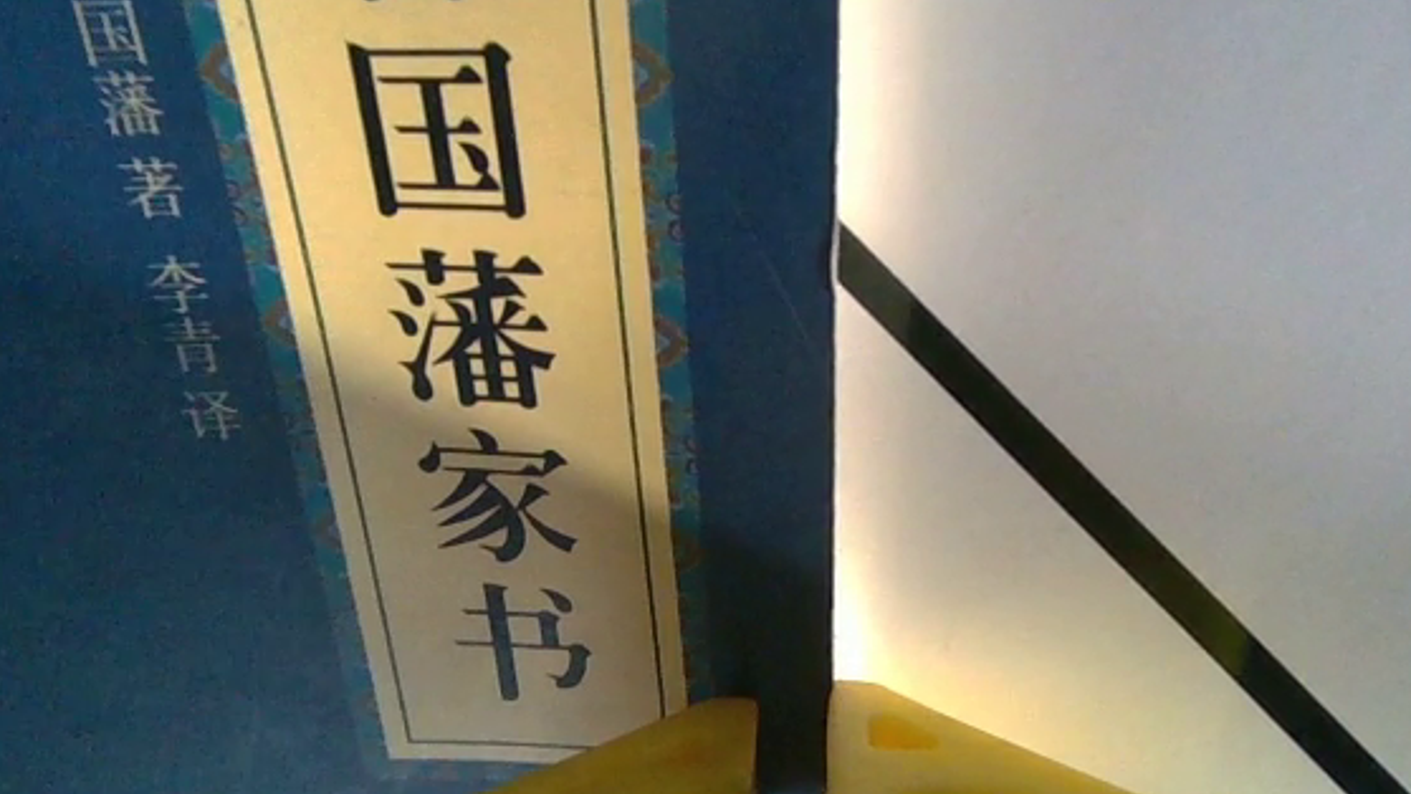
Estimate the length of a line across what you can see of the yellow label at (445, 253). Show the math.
True size: about 2.7 cm
Endpoints: (282, 267), (642, 237)
Size in pixels = sqrt((642 - 282)^2 + (267 - 237)^2) = 361 px
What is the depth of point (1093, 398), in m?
0.072
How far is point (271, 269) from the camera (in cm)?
7.3
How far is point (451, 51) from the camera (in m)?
0.064
